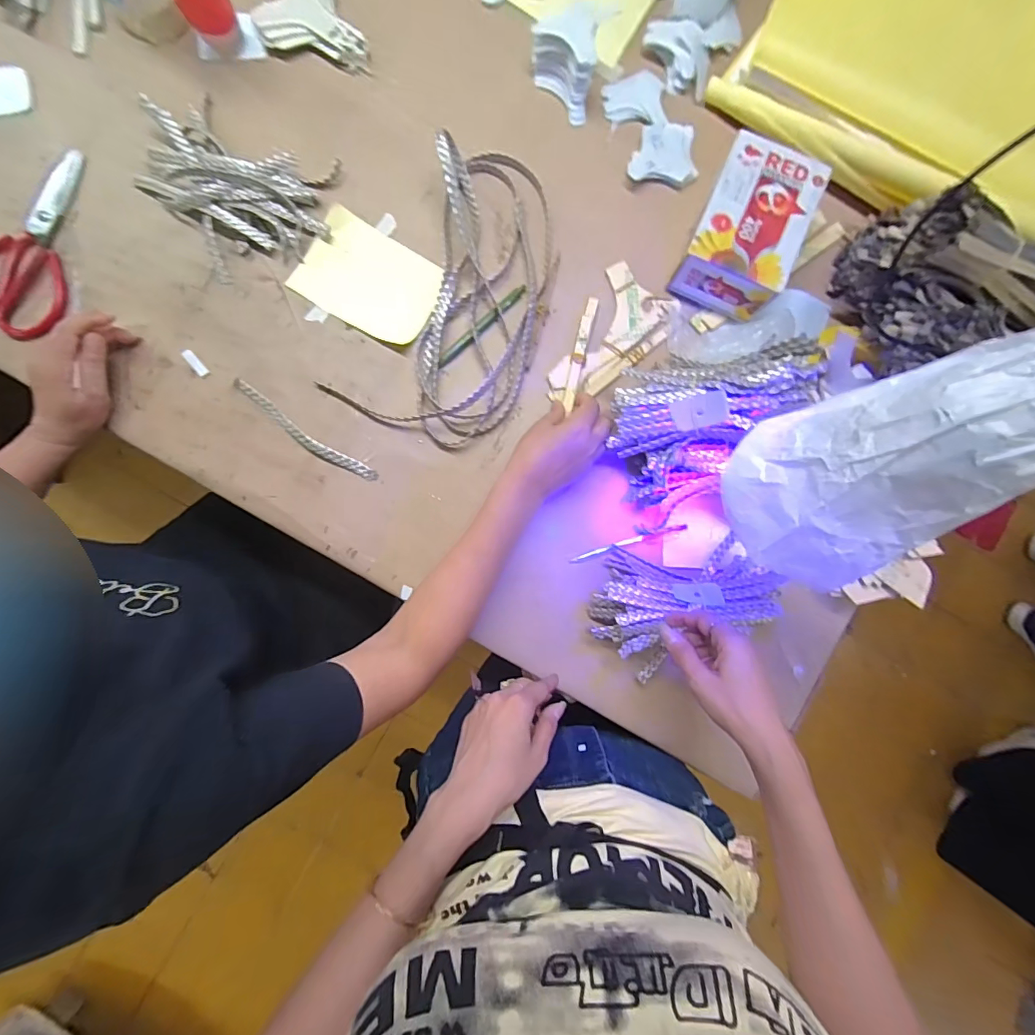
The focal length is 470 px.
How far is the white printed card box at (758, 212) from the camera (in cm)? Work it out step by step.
Edges: (790, 148), (714, 312)
Actual span across the line of sight ≈ 20.3 cm
Span in the image = √((790 - 714)² + (312 - 148)²) = 181 px
Depth = focal length · actual span / span in the image = 470 · 20.3 / 181 = 52.7 cm
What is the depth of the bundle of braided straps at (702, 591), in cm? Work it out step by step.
Edges: (592, 636), (749, 558)
Actual span across the line of sight ≈ 19.1 cm
Span in the image = √((749 - 592)² + (636 - 558)²) = 175 px
Depth = focal length · actual span / span in the image = 470 · 19.1 / 175 = 51.3 cm
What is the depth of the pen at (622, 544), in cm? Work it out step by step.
Edges: (571, 559), (685, 523)
Actual span across the line of sight ≈ 13.8 cm
Span in the image = √((685 - 571)² + (559 - 523)²) = 120 px
Depth = focal length · actual span / span in the image = 470 · 13.8 / 120 = 54.0 cm
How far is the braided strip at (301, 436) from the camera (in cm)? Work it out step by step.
Edges: (233, 385), (373, 481)
Actual span across the line of sight ≈ 19.1 cm
Span in the image = √((373 - 233)² + (481 - 385)²) = 170 px
Depth = focal length · actual span / span in the image = 470 · 19.1 / 170 = 52.8 cm
